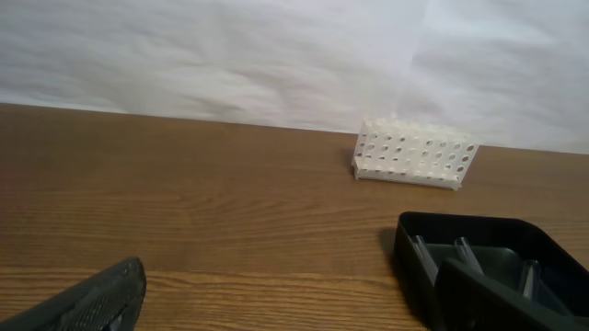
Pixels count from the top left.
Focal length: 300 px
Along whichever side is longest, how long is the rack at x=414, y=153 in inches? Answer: about 7.5 in
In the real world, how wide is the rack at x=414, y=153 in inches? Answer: about 3.9 in
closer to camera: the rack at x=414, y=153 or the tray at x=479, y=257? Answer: the tray
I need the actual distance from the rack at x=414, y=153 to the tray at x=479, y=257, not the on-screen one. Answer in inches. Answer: about 7.0 in
